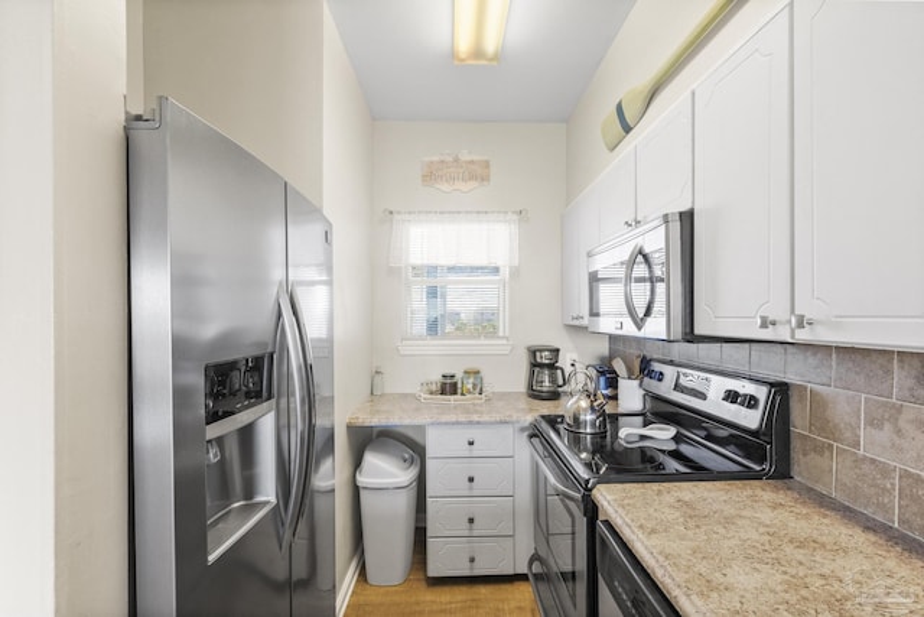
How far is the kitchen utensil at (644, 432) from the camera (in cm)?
170.5
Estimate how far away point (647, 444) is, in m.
1.663
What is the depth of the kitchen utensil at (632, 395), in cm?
219.7
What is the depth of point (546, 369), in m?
2.908
